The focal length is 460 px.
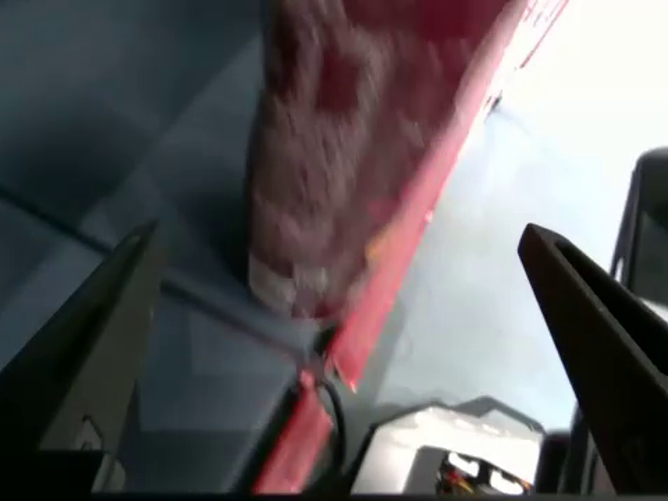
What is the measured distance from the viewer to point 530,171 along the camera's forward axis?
5.207 feet

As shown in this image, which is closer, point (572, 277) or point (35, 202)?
point (572, 277)

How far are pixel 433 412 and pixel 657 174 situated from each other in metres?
0.619

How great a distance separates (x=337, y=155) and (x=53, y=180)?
19.2cm

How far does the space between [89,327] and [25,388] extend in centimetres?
1.7

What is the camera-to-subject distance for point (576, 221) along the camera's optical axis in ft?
4.904

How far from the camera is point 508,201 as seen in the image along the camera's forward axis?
4.970ft

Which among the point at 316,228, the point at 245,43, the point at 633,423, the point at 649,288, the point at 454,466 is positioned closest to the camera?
the point at 633,423

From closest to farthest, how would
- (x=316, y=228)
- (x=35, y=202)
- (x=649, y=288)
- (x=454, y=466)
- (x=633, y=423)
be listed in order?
1. (x=633, y=423)
2. (x=316, y=228)
3. (x=35, y=202)
4. (x=649, y=288)
5. (x=454, y=466)

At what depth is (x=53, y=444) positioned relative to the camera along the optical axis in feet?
0.225

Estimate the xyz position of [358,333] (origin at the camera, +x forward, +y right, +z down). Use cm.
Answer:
(24.9, 1.3, 4.5)

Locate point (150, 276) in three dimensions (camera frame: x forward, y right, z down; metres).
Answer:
(0.114, -0.046, 0.007)

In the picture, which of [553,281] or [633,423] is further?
[553,281]

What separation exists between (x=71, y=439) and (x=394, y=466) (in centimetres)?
89.5

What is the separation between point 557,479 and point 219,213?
1.332ft

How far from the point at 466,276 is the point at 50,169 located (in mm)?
1234

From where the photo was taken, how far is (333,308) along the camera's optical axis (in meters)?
0.217

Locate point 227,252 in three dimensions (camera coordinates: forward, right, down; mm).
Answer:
(244, -57, 2)

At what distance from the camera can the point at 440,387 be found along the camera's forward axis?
46.25 inches

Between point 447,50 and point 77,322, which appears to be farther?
point 447,50

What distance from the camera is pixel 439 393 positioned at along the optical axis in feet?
3.824

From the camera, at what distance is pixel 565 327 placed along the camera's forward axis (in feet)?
0.362

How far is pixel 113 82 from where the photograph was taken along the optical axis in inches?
11.31
